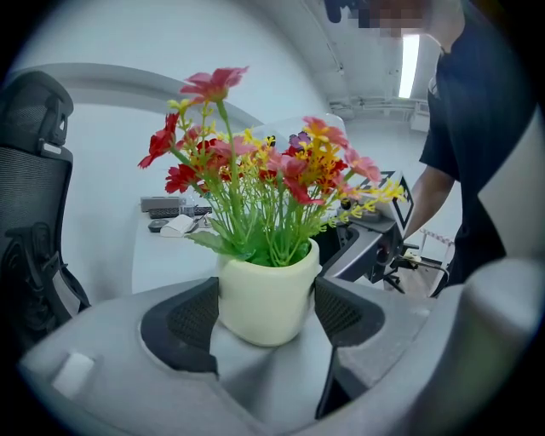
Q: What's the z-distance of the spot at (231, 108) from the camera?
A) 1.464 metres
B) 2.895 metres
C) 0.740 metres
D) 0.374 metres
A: C
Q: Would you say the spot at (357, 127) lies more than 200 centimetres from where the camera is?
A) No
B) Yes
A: B
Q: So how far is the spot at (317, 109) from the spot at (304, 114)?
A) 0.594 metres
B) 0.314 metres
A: A
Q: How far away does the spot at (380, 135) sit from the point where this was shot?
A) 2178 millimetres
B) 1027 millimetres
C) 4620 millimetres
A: A
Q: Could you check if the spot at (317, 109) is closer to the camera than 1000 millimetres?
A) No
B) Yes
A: A
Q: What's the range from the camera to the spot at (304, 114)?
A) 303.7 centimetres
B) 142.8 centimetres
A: B
